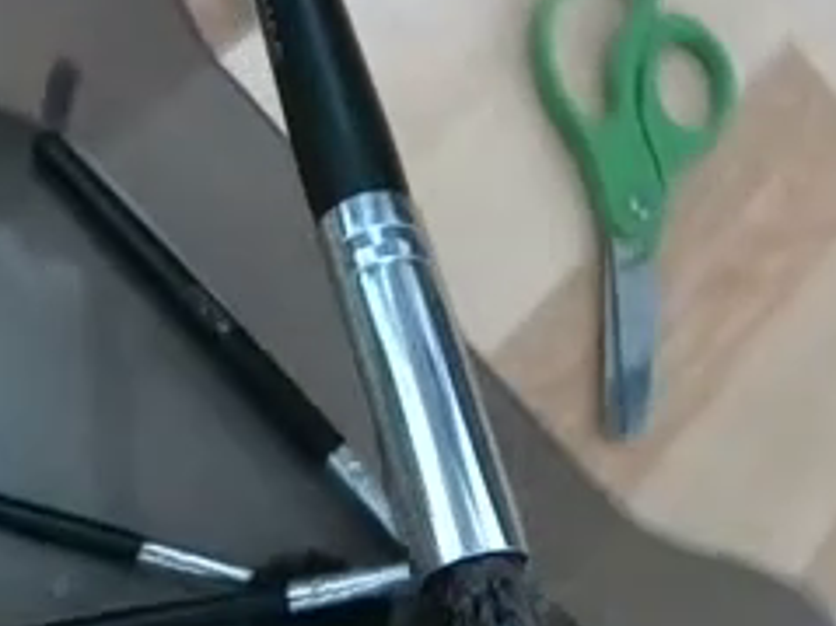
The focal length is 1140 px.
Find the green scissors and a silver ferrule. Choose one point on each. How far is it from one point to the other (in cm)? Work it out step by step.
Green scissors: at (634, 148), depth ≈ 27.4 cm
Silver ferrule: at (445, 487), depth ≈ 10.8 cm
Gap across the image ≈ 9.5 cm
Depth gap = 27.4 − 10.8 = 16.6 cm
Distance = √(gap across the image² + depth gap²) = √(9.5² + 16.6²) = 19.1 cm
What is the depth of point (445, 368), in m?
0.116
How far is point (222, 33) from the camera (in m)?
0.246
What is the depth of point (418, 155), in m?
0.258
